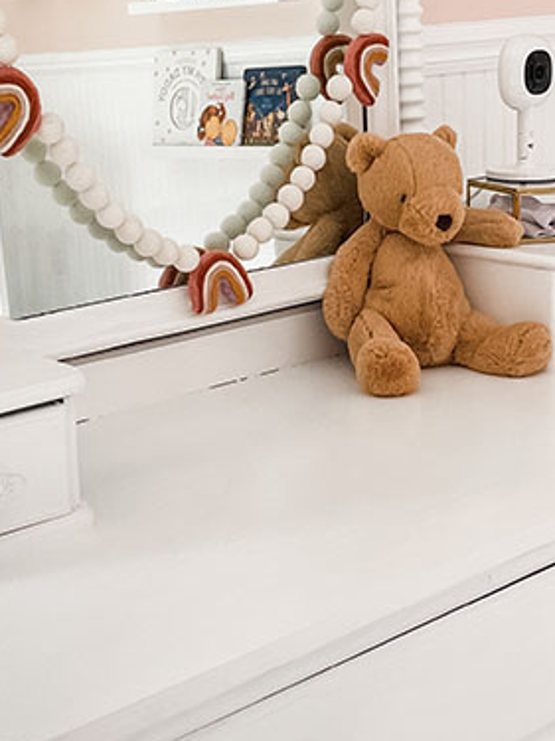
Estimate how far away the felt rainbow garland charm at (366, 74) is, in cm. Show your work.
Edge pixels: (379, 33), (361, 106)
Physical size ≈ 8.1 cm
Apparent size = √((379 − 361)² + (106 − 33)²) = 75 px
Focal length ≈ 1520 px
Distance = focal length × physical size / apparent size = 1520 × 8.1 / 75 = 164.2 cm
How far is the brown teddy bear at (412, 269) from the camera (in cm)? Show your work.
Edge pixels: (415, 132), (415, 392)
Physical size ≈ 27.3 cm
Apparent size = 392 − 132 = 260 px
Distance = focal length × physical size / apparent size = 1520 × 27.3 / 260 = 159.6 cm
